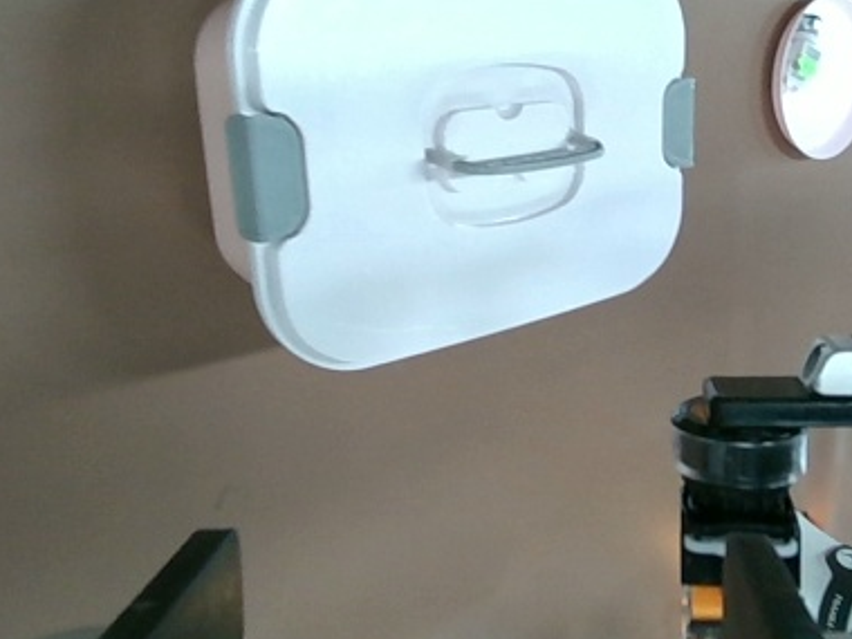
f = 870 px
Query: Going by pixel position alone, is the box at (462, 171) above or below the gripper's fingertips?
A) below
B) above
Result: B
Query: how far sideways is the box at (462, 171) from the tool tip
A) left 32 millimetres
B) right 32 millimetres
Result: A
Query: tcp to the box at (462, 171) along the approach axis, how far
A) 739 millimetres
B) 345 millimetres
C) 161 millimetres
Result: B
